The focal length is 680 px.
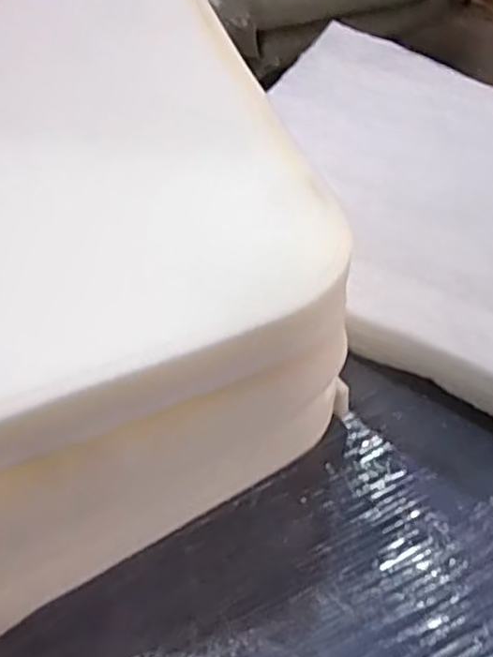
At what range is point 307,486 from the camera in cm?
70.8

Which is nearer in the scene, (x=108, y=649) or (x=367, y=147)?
(x=108, y=649)

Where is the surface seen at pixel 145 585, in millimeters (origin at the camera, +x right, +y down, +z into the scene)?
(-93, 234, 670)

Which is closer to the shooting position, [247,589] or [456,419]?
[247,589]

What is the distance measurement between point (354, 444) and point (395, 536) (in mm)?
97

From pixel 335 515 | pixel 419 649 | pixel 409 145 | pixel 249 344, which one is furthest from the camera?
pixel 409 145

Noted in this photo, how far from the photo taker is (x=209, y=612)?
649 mm

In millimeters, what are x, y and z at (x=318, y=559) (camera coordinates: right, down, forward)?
(68, 212, 671)

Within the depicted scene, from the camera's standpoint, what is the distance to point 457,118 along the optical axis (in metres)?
0.953

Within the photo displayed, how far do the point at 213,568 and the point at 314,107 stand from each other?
2.100 feet

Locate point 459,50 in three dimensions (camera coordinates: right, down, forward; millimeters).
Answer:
(691, -898, 2069)

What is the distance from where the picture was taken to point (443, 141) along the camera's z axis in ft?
3.079

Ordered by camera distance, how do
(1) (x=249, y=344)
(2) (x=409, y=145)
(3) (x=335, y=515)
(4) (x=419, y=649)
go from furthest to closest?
(2) (x=409, y=145) > (3) (x=335, y=515) > (4) (x=419, y=649) > (1) (x=249, y=344)

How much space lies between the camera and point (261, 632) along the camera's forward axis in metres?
0.638

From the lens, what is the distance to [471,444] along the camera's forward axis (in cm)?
73.6

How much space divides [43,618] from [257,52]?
32.47 inches

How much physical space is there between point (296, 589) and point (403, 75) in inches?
29.16

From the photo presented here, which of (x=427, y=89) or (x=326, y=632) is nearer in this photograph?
(x=326, y=632)

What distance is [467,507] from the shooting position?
27.59 inches

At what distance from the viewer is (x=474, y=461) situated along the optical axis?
2.385 feet

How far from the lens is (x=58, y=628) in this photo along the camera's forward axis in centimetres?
65.5

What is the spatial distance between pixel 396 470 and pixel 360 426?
0.057 meters

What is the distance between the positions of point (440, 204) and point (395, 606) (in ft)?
1.522
